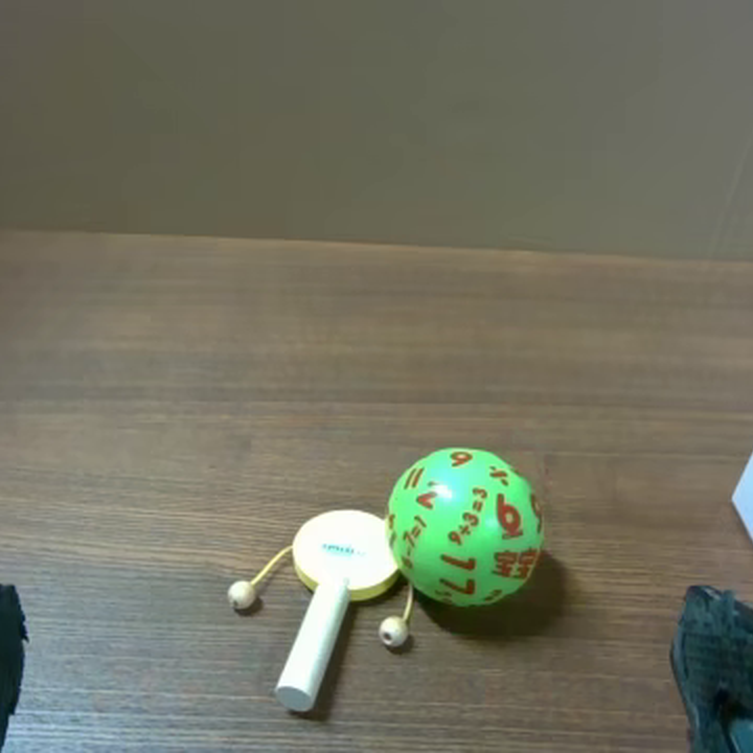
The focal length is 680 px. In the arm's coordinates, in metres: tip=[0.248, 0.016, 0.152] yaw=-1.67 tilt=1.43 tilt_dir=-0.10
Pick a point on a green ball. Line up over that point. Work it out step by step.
Green ball: at (465, 511)
Spot straight below the gripper: below the picture
Gap right in the picture ~ 0.047 m
Gap up in the picture ~ 0.128 m
Picture right, in the arm's axes = (cos(yaw), sin(yaw)) = (cos(-1.67), sin(-1.67)) = (-0.099, -0.995)
Picture up, in the arm's axes = (-sin(yaw), cos(yaw)) = (0.995, -0.099)
Move = gap right * picture right + gap up * picture up = 0.047 * (-0.099, -0.995) + 0.128 * (0.995, -0.099) = (0.123, -0.059) m
Target = tip + move = (0.248, 0.016) + (0.123, -0.059) = (0.371, -0.043) m
Distance to move = sqrt(0.123**2 + (-0.059)**2) = 0.136 m
Lined up before the move (within 0.02 m)? 0.136 >= 0.02, so no
